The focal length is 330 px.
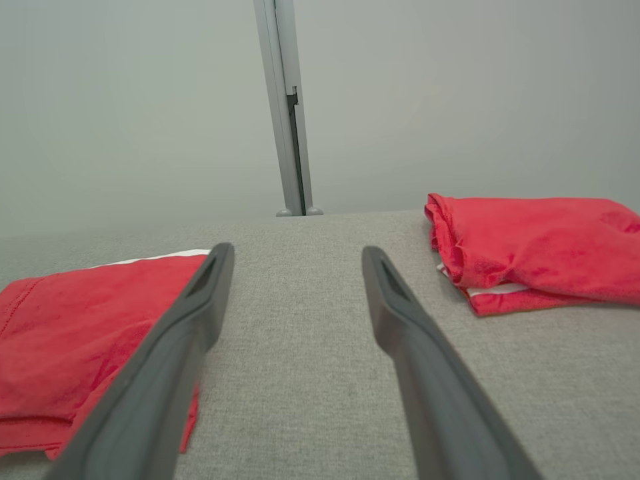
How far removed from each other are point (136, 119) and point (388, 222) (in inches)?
23.47

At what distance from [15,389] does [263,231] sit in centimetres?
28.4

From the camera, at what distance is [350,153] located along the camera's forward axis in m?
0.688

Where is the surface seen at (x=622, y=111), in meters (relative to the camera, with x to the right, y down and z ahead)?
(0.562, -0.240, 0.611)

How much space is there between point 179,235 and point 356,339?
0.298 meters

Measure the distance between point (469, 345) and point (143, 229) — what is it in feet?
1.463

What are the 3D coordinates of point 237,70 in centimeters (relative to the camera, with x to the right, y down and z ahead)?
(-15.9, -32.8, 61.6)

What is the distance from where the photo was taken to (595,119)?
0.622 meters

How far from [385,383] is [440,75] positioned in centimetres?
58.2

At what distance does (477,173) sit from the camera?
69.0cm

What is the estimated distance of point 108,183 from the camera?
759 mm

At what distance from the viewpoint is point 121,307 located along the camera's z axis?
23.2 cm

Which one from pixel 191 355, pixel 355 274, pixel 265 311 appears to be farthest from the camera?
pixel 355 274

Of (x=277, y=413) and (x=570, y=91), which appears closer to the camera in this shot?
(x=277, y=413)

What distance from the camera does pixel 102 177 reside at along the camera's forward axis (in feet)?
2.471

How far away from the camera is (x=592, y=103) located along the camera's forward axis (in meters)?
0.608

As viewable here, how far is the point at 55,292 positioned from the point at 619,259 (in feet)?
1.470

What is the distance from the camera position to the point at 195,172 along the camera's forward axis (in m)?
0.729

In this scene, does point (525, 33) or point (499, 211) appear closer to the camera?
point (499, 211)

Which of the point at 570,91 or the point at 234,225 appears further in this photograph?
the point at 570,91

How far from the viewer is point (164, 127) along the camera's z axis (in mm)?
681

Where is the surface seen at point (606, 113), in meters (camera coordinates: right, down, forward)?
(0.534, -0.236, 0.615)

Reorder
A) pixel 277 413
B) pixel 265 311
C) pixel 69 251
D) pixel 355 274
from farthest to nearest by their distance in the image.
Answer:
pixel 69 251
pixel 355 274
pixel 265 311
pixel 277 413
